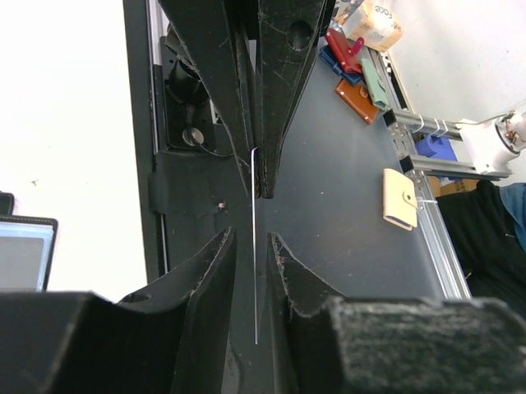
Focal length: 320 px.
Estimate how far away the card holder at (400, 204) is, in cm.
64.6
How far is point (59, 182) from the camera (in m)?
0.355
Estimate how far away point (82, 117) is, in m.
0.395
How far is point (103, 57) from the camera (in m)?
0.440
